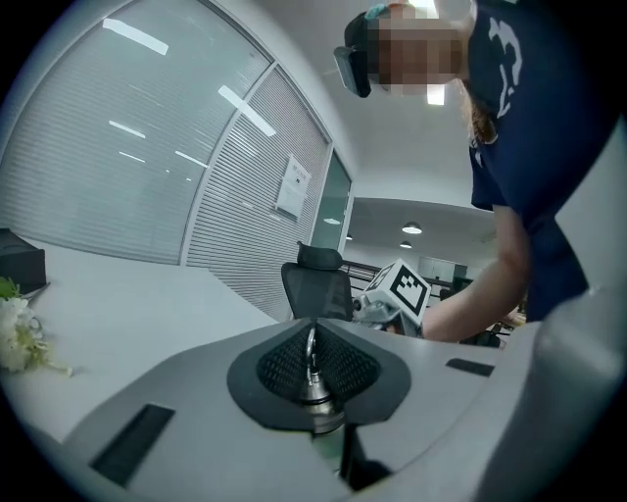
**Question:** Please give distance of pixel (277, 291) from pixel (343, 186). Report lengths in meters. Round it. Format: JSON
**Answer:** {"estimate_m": 1.76}

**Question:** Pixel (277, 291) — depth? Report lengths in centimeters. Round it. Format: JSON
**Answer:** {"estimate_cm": 128}

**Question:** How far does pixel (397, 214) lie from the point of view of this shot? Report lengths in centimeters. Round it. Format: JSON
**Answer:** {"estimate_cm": 358}

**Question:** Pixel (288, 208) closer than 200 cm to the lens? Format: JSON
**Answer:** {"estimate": true}

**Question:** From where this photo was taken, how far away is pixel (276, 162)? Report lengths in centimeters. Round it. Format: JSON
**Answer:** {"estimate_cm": 100}

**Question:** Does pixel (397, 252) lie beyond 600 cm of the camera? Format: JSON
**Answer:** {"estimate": false}

